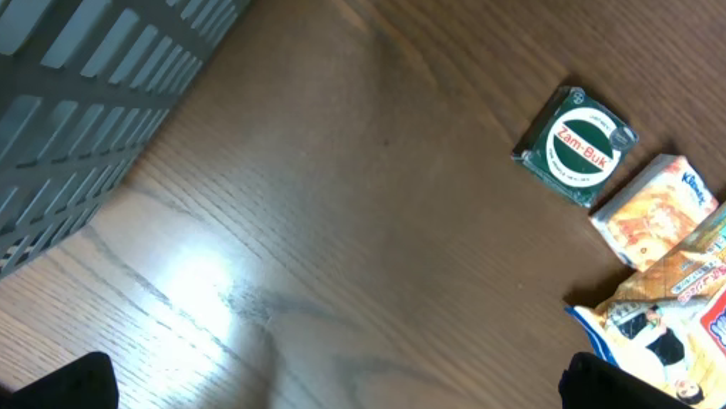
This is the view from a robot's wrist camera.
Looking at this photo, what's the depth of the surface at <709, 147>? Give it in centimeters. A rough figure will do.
approximately 37 centimeters
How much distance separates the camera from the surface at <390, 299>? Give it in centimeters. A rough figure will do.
approximately 36 centimeters
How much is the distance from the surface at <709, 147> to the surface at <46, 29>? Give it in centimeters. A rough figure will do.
approximately 44 centimeters
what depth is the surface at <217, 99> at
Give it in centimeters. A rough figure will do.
approximately 33 centimeters
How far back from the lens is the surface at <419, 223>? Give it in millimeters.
approximately 358 millimeters
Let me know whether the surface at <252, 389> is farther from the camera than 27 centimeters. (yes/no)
yes
